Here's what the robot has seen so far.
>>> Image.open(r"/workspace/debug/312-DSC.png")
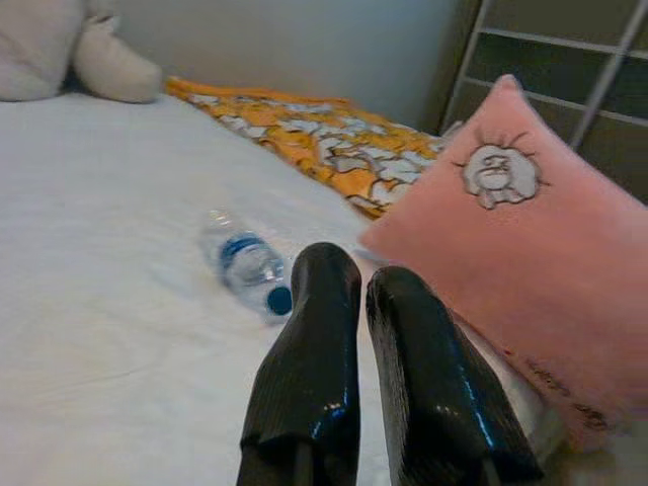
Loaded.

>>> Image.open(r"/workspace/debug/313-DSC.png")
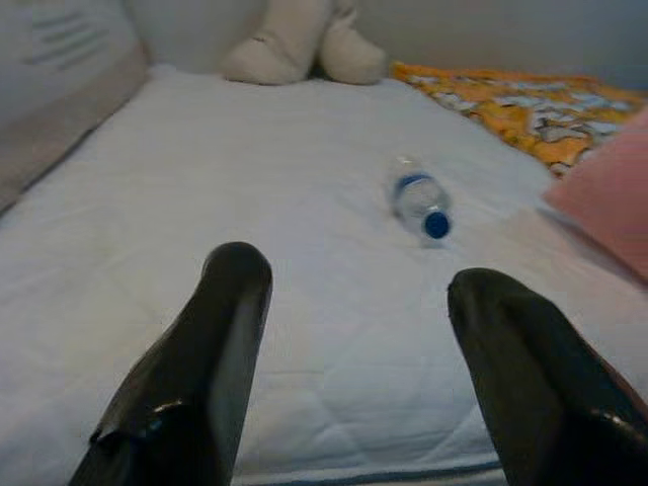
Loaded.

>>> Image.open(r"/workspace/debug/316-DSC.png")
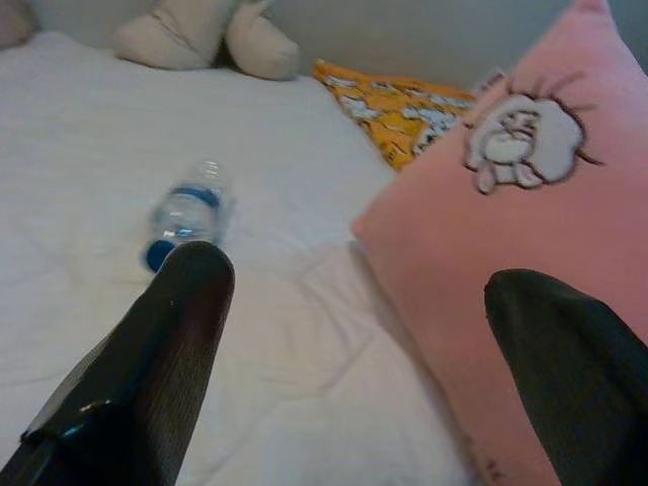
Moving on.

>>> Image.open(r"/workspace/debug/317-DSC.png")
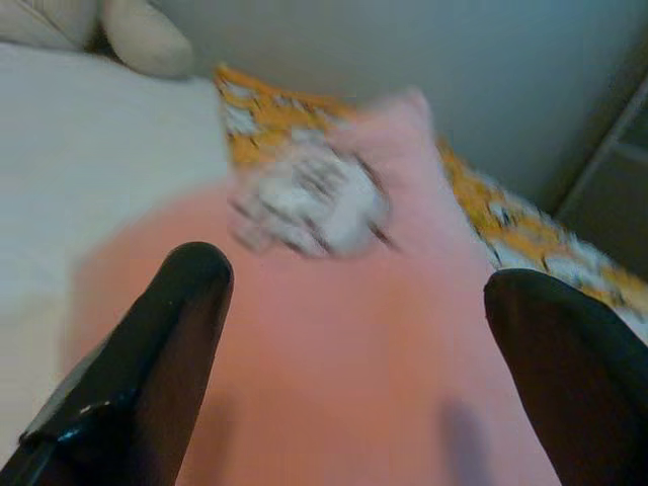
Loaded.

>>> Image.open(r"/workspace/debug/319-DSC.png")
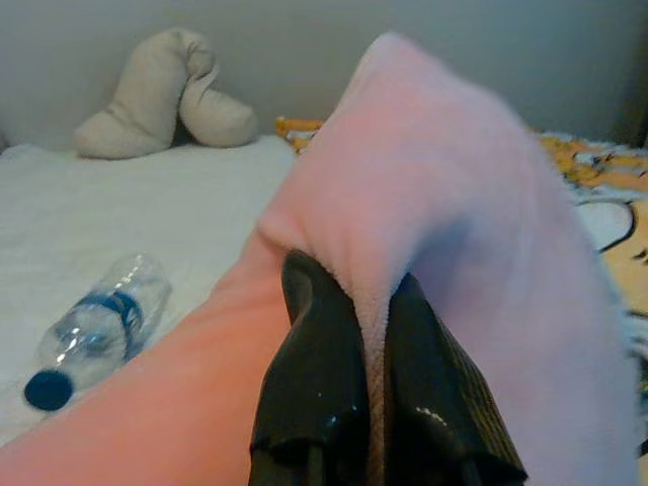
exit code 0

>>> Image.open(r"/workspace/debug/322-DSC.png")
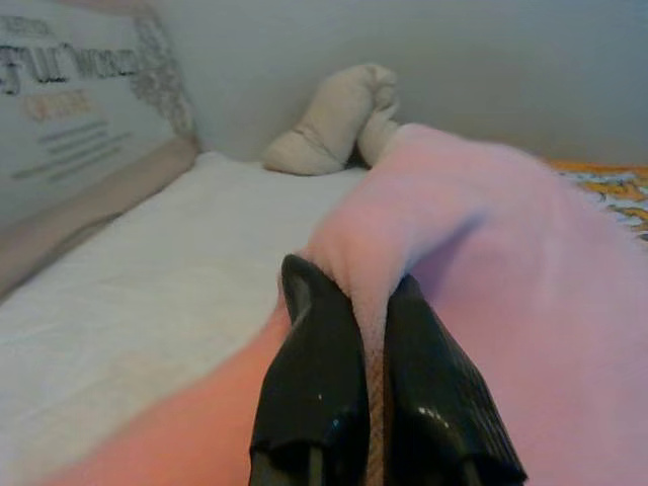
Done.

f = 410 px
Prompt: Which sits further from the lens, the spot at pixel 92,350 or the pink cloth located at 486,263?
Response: spot at pixel 92,350

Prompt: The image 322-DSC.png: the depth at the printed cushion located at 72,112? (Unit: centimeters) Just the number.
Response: 70.5

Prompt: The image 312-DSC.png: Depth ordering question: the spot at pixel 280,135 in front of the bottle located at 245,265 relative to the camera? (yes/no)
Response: no

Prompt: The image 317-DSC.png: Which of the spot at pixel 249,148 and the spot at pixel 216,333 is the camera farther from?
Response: spot at pixel 249,148

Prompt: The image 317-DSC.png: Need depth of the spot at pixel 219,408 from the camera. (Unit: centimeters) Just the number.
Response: 11.6

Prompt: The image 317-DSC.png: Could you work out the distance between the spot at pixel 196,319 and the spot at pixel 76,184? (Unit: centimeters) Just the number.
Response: 50.3

